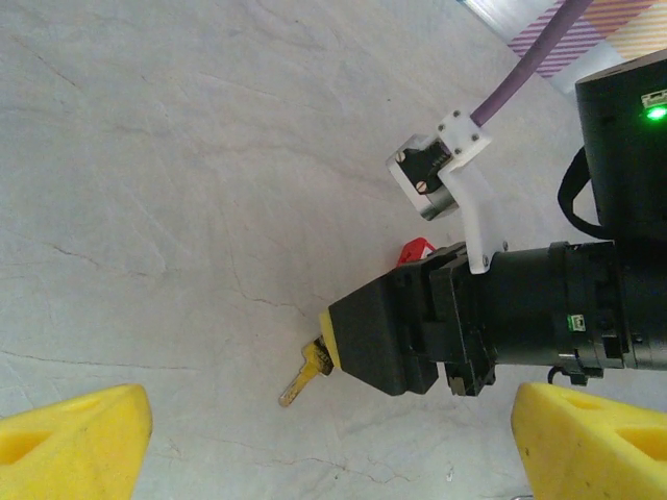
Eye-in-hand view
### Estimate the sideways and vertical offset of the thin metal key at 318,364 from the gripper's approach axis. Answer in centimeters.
Move the gripper 0.6cm left and 10.6cm down.

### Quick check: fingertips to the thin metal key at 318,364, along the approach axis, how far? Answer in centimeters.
About 13.4cm along the axis.

